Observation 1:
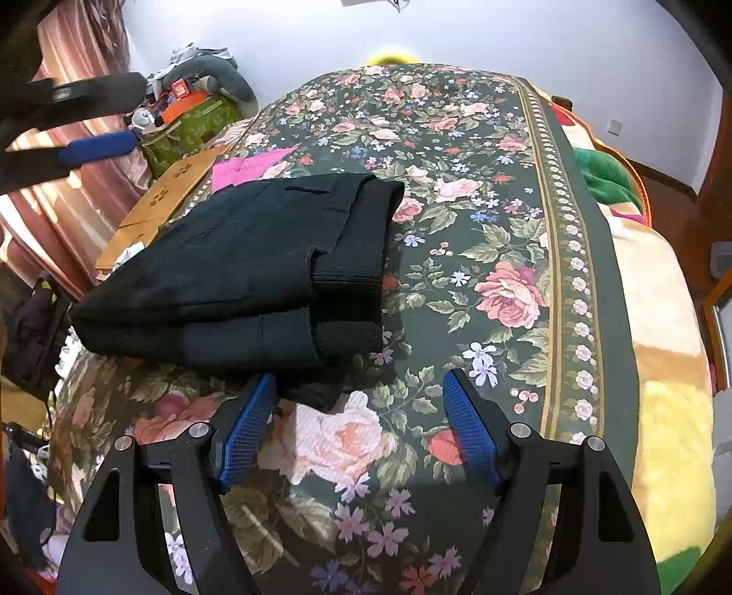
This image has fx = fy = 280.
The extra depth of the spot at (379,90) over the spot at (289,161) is 177 mm.
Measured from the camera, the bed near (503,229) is 211 mm away.
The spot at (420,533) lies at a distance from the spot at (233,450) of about 75 mm.
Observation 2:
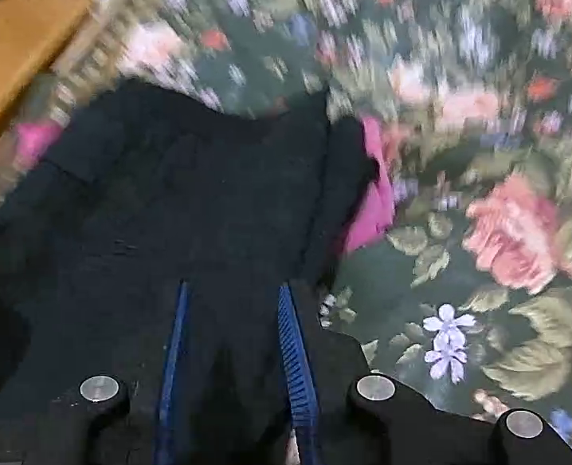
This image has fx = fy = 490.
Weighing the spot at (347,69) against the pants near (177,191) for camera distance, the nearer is the pants near (177,191).
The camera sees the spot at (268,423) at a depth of 178 mm.
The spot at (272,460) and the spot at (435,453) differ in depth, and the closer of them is the spot at (435,453).
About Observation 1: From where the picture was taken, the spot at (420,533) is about 79 mm away.
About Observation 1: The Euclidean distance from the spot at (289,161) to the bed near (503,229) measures 307 mm.
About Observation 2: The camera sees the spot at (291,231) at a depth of 216 mm.
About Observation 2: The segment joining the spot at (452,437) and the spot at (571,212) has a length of 184 mm.
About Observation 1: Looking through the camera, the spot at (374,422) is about 122 mm away.
